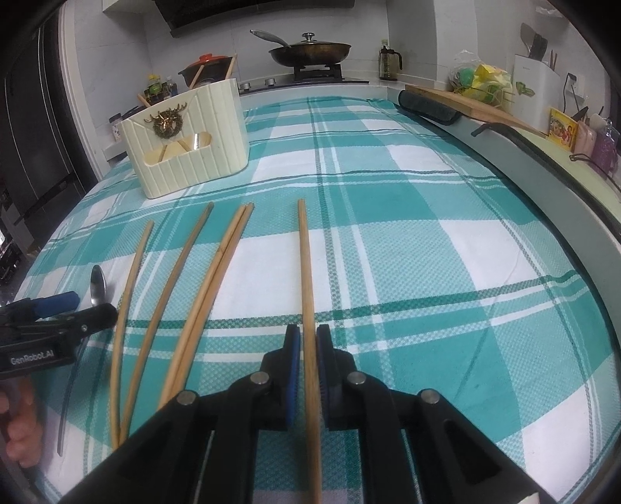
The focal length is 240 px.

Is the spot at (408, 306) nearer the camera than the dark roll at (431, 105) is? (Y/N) Y
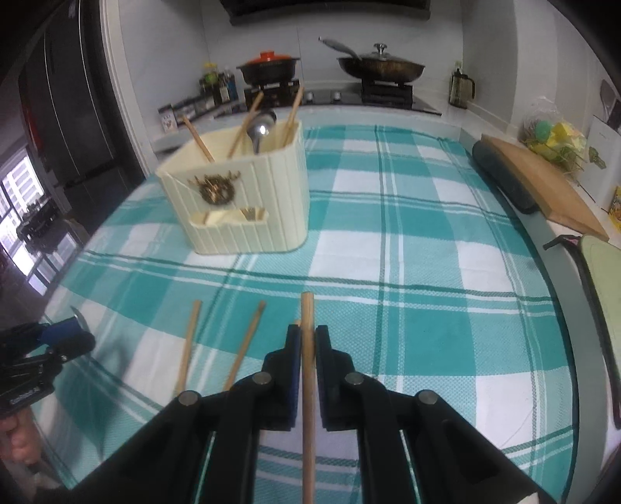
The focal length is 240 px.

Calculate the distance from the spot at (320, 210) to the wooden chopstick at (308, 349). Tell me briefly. I get 24.4 cm.
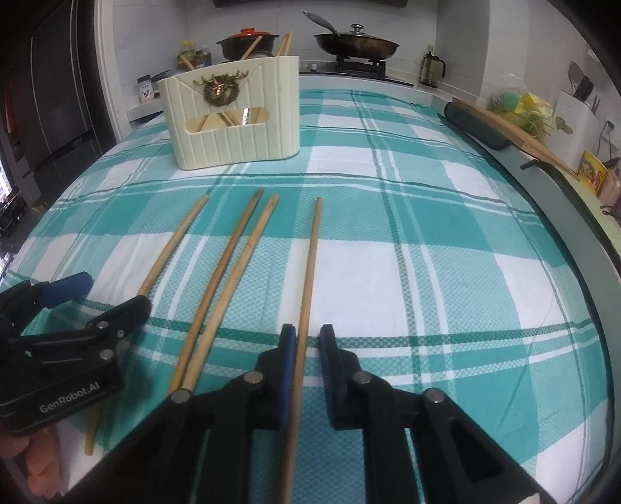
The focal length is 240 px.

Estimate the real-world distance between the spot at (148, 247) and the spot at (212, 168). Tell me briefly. Estimated: 12.9 cm.
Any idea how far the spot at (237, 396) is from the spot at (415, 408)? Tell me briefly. 5.9 cm or so.
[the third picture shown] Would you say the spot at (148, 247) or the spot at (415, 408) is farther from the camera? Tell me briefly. The spot at (148, 247) is further away.
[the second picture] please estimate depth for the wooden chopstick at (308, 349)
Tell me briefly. Around 11.0 cm.
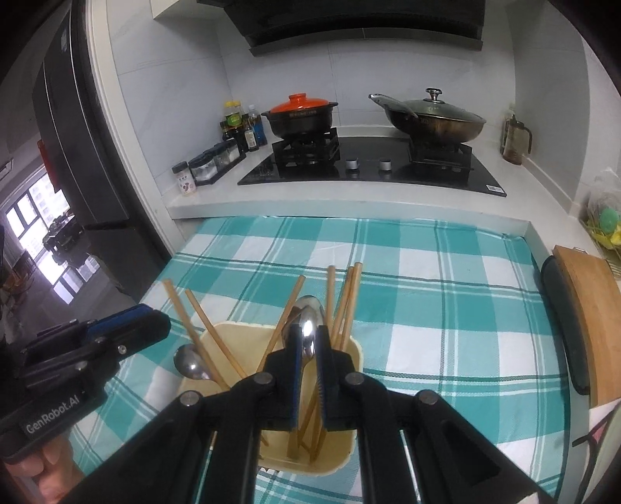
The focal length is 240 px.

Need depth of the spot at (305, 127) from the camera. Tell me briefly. Around 60.7 cm.
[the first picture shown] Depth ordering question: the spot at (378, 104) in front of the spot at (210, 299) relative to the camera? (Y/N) N
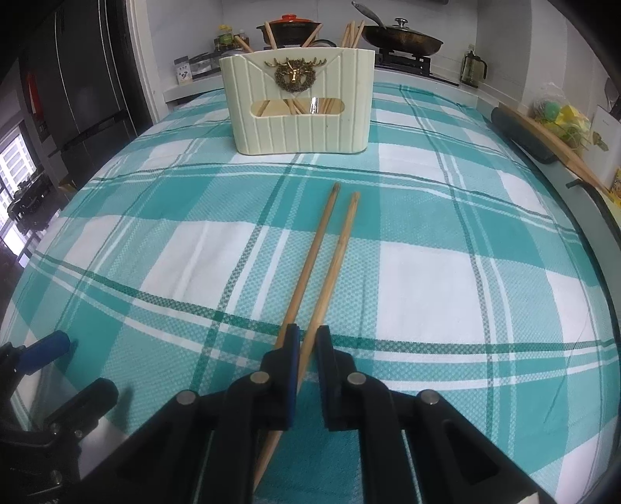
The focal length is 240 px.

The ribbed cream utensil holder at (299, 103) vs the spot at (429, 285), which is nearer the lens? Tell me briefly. The spot at (429, 285) is nearer.
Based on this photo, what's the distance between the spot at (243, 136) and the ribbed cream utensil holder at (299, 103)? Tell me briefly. Roughly 7.1 cm in a straight line.
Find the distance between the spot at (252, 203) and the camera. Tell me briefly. I'd estimate 19.2 cm.
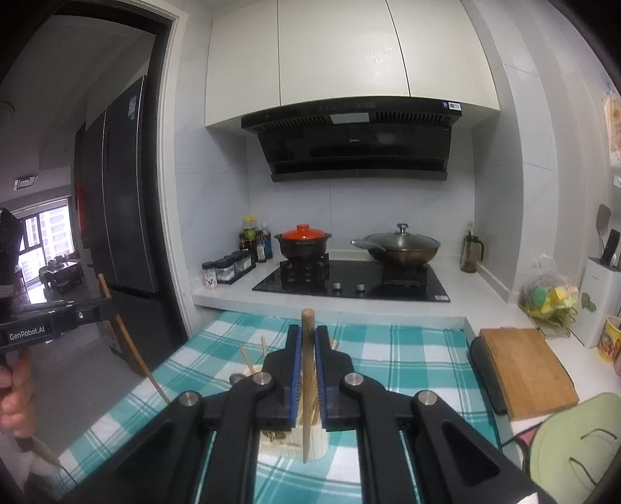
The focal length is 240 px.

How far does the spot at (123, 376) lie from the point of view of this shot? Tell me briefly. That's 129.4 cm.
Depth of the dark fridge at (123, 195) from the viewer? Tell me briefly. It's 80.6 cm away.
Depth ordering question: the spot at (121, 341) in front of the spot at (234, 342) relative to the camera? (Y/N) N
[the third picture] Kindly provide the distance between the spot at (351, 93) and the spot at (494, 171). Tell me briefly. I'd say 43.1 cm.
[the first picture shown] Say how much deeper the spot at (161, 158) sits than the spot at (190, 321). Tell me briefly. 9.9 cm more distance.
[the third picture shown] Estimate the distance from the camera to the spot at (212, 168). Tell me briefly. Looks like 24.5 cm.
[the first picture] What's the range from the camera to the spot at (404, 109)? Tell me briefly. 44.9 cm or so.
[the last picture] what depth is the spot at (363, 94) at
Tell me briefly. 65.5 cm, roughly.
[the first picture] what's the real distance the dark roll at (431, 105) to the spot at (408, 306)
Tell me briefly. About 43.4 cm, straight-line.
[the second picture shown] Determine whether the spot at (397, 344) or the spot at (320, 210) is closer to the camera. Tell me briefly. The nearer one is the spot at (397, 344).
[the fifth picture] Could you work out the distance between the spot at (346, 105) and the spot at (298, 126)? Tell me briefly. roughly 5.4 cm
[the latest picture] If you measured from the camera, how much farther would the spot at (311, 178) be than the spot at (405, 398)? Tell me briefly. 108.5 cm farther.
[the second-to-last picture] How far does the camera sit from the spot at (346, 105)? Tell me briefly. It's about 19.2 cm away.
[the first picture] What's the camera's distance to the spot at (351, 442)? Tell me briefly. Estimated at 8.5 cm.
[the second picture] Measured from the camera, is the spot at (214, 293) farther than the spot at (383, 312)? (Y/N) Y
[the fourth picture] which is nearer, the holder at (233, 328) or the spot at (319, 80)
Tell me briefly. The holder at (233, 328) sits closer.
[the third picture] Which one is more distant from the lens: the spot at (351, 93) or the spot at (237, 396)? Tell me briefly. The spot at (351, 93) is further away.
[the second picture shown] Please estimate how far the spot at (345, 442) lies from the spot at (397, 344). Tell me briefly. Straight line: 9.5 cm.
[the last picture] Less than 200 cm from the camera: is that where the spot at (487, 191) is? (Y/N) Y
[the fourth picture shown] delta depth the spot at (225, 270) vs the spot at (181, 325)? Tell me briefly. Around 8.5 cm, I think.
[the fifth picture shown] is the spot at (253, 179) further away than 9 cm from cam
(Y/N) Y
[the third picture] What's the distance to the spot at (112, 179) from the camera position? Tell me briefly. Maybe 26.4 cm.
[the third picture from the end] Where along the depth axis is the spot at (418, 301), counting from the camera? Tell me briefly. 33.8 cm or so.
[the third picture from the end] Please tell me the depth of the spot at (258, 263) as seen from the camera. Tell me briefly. The depth is 46.3 cm.
